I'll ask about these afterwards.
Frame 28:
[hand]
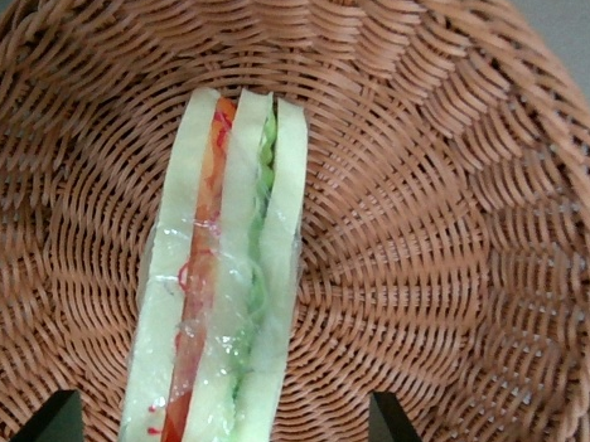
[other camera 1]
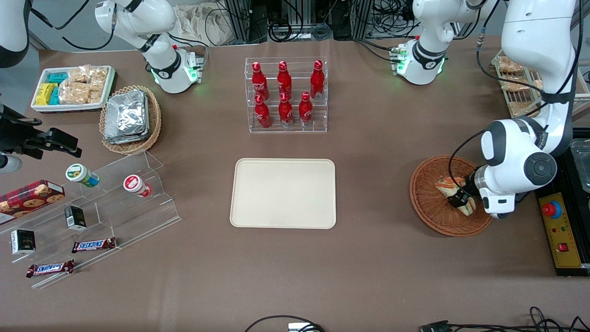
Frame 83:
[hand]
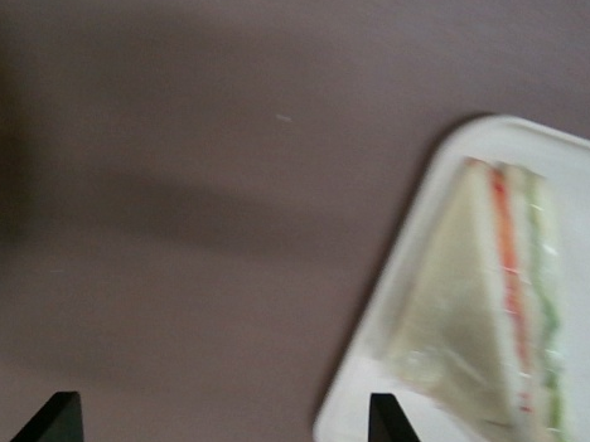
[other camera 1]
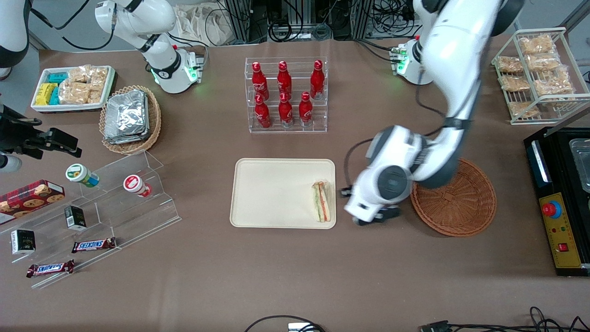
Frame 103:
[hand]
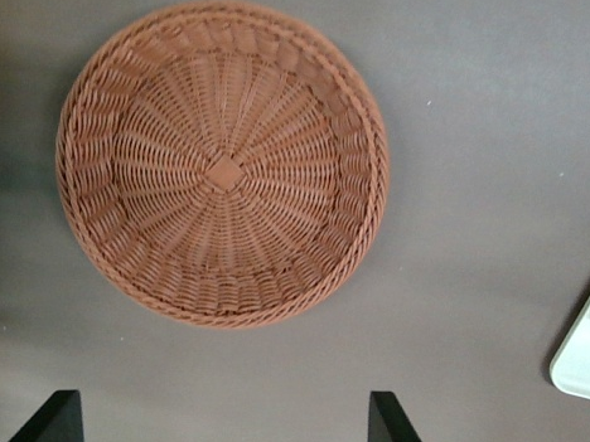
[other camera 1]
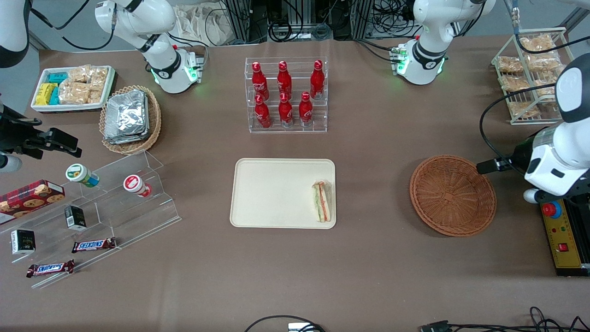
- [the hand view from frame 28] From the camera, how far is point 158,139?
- 22.1 cm, roughly.
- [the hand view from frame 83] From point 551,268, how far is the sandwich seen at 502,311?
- Best guess: 4.7 cm.
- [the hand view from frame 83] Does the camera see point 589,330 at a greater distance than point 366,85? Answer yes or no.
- yes
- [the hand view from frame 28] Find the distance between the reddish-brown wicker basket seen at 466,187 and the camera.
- That's 22.0 cm.
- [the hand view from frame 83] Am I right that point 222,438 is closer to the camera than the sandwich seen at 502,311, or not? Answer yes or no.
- no
